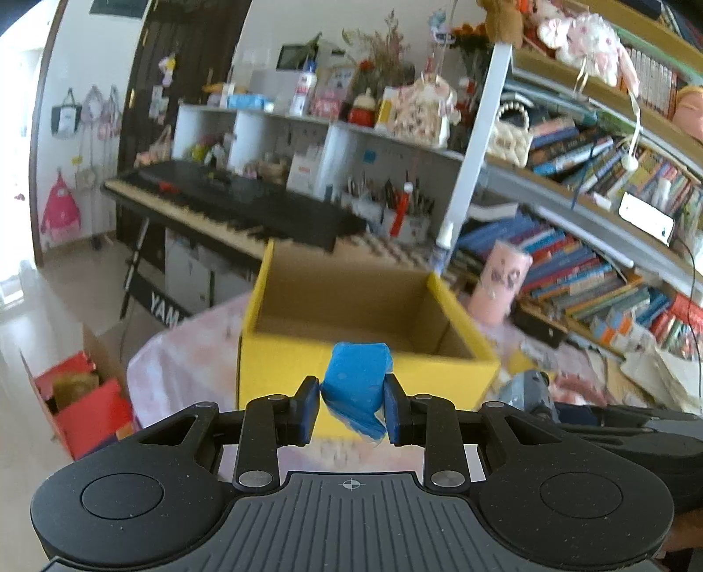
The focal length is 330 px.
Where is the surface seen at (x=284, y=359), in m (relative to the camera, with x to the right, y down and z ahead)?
(-0.054, 0.044, 0.253)

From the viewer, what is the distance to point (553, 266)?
2.373ft

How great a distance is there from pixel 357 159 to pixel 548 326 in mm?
797

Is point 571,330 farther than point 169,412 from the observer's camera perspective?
Yes

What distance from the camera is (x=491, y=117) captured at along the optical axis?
603mm

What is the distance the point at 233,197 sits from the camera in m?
0.851

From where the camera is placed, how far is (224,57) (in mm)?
1176

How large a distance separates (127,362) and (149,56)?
77.30 inches

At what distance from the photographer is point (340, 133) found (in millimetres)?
891

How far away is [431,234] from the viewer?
1024mm

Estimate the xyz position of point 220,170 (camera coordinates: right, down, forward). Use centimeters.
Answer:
(-47.0, -46.7, 102.3)

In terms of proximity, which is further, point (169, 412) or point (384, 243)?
point (384, 243)

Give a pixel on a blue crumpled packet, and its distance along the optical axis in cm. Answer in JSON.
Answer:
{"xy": [357, 385], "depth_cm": 13.8}

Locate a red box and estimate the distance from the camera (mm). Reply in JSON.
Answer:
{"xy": [84, 401], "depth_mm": 649}

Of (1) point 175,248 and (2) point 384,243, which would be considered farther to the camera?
(1) point 175,248

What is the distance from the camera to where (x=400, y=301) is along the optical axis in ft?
1.590

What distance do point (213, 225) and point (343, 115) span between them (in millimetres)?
486

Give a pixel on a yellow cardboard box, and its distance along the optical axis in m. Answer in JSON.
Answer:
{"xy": [281, 365], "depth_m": 0.256}

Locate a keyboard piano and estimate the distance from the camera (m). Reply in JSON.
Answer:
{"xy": [229, 207], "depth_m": 0.801}

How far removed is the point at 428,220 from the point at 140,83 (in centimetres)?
215.9

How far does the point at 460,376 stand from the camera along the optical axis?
0.288 m
